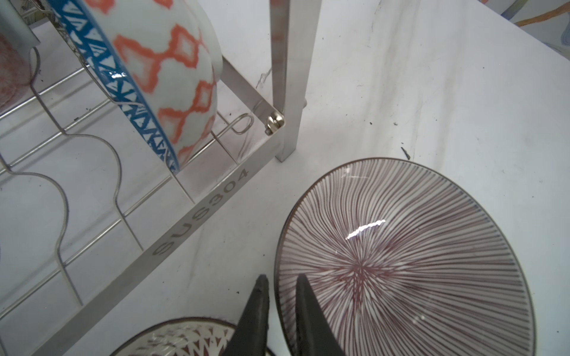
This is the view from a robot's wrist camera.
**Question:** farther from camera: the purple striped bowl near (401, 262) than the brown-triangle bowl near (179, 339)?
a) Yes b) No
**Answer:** a)

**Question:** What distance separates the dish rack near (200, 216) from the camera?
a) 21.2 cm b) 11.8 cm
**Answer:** b)

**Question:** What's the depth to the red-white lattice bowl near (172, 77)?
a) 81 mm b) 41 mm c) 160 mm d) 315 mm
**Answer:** a)

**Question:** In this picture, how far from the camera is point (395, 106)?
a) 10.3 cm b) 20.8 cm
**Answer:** b)

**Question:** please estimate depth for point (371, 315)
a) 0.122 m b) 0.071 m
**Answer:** a)

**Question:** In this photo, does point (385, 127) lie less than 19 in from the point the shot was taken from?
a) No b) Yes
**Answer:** b)

